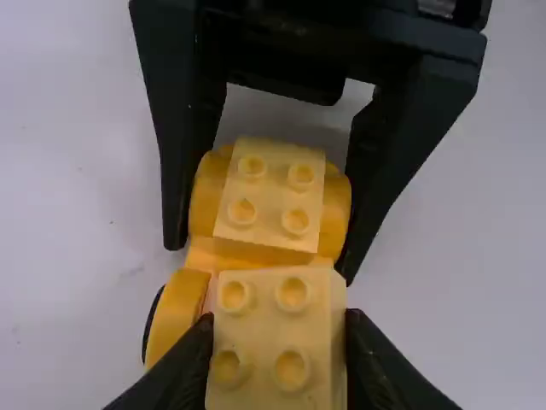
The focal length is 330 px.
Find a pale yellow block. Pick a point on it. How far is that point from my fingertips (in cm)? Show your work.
Where the fingertips would meet: pixel (282, 329), depth ≈ 9.5 cm
Pale yellow block: pixel (274, 188), depth ≈ 10.8 cm
Ahead = object depth - fingertip depth = 10.8 - 9.5 = 1.3 cm
Right of the fingertips ≈ -0.2 cm
Down from the fingertips ≈ -4.1 cm
Distance = √(ahead² + right² + down²) = √(1.3² + (-0.2)² + (-4.1)²) = 4.3 cm
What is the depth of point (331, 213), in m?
0.11
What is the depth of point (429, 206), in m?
0.16
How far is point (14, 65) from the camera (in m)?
0.17
